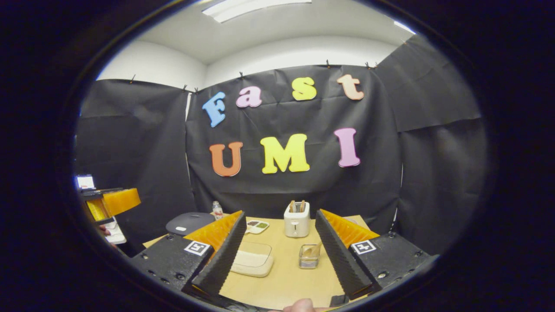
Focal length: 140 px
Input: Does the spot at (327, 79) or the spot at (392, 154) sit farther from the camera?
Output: The spot at (327, 79)
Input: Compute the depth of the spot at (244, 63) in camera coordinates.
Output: Around 1.466 m
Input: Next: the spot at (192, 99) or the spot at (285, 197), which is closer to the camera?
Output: The spot at (285, 197)
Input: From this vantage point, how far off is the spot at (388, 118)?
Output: Around 0.837 m
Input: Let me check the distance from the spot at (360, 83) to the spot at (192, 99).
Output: Around 1.728 m
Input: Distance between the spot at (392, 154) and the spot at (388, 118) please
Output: Around 0.333 m
